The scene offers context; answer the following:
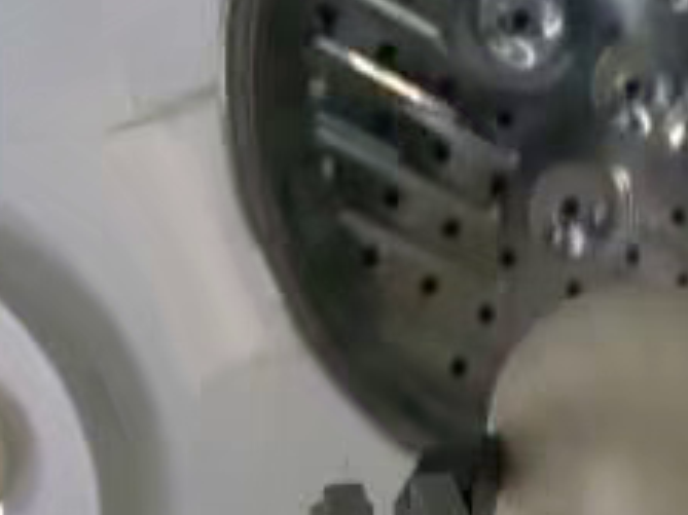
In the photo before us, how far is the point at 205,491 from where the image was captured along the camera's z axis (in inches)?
21.41

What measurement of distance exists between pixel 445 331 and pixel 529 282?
0.04m

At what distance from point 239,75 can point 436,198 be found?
0.340 feet

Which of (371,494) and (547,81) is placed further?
(371,494)

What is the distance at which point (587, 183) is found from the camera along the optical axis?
0.37m

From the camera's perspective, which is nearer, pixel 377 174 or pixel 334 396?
pixel 377 174

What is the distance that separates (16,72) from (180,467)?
203mm

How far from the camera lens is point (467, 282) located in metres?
0.38

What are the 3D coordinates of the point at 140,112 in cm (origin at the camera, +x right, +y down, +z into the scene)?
(-9.1, -6.9, 51.2)

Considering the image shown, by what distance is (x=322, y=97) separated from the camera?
14.31 inches

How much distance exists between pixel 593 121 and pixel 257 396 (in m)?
0.24

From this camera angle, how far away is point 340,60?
363 millimetres

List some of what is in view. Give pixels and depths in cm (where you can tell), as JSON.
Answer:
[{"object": "perforated tray", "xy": [627, 84], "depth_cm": 37.0}, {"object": "bun", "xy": [646, 424]}]

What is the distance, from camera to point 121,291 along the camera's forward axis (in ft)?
1.72

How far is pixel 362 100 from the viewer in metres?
0.36

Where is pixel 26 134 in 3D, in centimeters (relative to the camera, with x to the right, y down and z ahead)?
(-14.0, -5.7, 51.1)

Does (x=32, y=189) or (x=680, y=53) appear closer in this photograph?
(x=680, y=53)

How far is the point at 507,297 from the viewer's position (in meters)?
0.38
